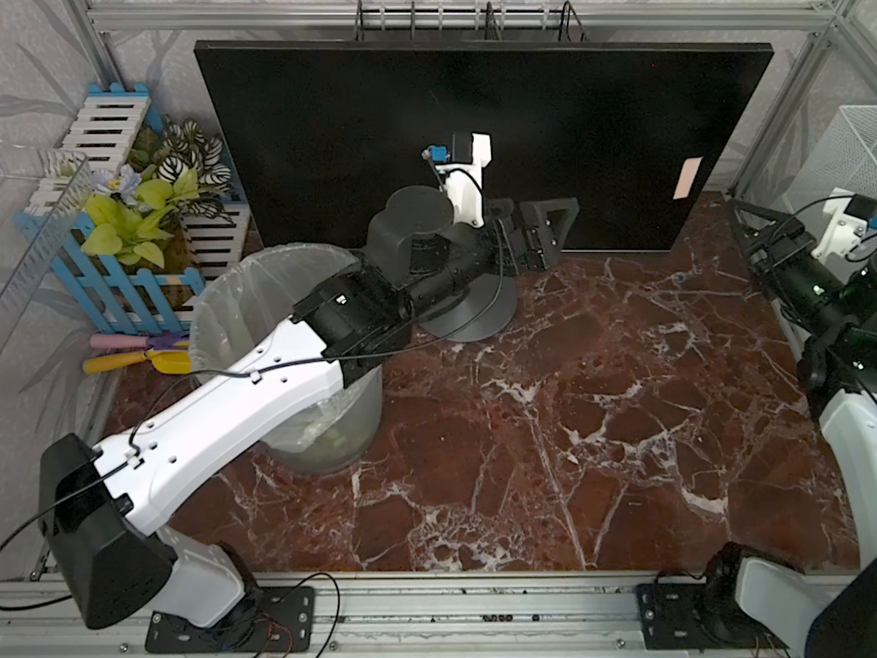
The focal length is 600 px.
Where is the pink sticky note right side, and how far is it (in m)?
(683, 189), 0.796 m
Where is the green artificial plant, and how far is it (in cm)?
(170, 162), 86.9 cm
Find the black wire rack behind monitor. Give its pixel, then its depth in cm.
(370, 18), 95.8 cm
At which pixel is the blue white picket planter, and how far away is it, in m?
(103, 134), 0.938 m
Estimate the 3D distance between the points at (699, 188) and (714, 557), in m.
0.45
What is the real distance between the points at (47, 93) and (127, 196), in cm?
22.1
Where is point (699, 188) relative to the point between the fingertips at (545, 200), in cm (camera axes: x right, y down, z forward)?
23.4, -2.5, 15.1
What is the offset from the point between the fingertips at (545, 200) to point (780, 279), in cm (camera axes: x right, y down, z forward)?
26.6, 8.6, 2.3
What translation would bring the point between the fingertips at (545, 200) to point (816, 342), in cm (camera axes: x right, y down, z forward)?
26.8, 14.6, -3.6
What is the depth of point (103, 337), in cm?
100.5
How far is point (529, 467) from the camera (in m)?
0.88
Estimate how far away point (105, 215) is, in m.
0.82
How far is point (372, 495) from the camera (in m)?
0.85
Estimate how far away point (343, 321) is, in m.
0.50
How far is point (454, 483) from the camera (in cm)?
86.8
